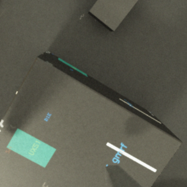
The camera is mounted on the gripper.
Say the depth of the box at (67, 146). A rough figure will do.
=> Roughly 6 in
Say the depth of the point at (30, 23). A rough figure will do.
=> Roughly 8 in
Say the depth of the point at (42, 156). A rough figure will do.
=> Roughly 6 in
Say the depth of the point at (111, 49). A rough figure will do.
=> Roughly 8 in
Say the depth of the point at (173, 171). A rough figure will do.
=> Roughly 10 in
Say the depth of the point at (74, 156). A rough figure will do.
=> Roughly 6 in
